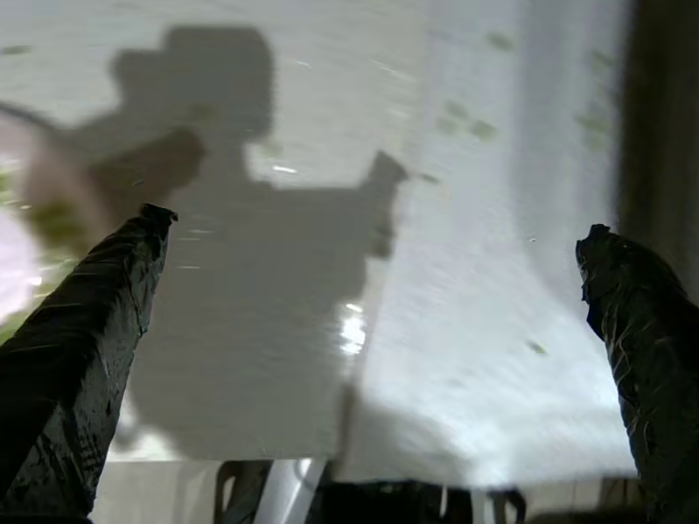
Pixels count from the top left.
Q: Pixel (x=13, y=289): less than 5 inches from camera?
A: no
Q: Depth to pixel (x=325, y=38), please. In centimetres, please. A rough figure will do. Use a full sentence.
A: Seen from the camera, pixel (x=325, y=38) lies at a depth of 29 centimetres.
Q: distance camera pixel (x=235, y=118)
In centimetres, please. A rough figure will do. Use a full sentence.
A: The range from the camera to pixel (x=235, y=118) is 27 centimetres.
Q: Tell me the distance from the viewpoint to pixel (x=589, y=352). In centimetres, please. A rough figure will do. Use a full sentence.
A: From where the picture was taken, pixel (x=589, y=352) is about 35 centimetres away.
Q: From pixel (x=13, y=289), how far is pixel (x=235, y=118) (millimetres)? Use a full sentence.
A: The actual distance between pixel (x=13, y=289) and pixel (x=235, y=118) is close to 128 millimetres.
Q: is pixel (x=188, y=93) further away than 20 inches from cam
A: no
